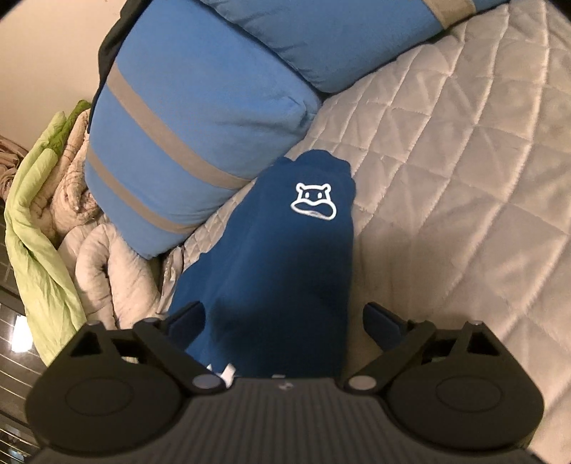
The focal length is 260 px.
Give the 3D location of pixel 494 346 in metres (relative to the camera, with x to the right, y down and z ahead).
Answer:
(0.071, 0.035, 0.063)

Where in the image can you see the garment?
(281, 264)

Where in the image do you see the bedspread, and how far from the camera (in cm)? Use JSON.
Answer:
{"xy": [445, 178], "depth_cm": 13.7}

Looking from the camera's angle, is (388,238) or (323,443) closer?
(323,443)

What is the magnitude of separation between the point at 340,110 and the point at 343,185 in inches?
3.98

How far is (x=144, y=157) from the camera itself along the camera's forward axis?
1.224 ft

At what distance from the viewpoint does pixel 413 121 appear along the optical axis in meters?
0.17

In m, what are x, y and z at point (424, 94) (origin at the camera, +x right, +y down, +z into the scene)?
(0.109, -0.113, 0.161)

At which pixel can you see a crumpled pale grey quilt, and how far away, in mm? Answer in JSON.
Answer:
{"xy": [104, 264], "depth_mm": 552}

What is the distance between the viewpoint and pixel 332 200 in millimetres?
177

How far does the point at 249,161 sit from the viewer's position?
34.7cm

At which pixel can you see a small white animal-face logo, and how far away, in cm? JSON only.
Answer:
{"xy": [314, 201], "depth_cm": 17.4}

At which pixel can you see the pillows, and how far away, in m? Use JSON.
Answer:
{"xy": [200, 142], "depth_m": 0.325}

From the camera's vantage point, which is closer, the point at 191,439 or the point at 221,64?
the point at 191,439

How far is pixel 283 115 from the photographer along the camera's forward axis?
0.886ft

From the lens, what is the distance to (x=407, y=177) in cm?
16.1

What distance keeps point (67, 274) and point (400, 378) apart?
693mm

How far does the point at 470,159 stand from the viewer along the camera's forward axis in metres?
0.12

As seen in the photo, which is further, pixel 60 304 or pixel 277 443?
pixel 60 304

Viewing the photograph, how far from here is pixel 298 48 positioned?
0.679 ft

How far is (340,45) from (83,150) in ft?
2.42

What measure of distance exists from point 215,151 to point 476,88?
30.8 cm

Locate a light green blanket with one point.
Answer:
(37, 262)
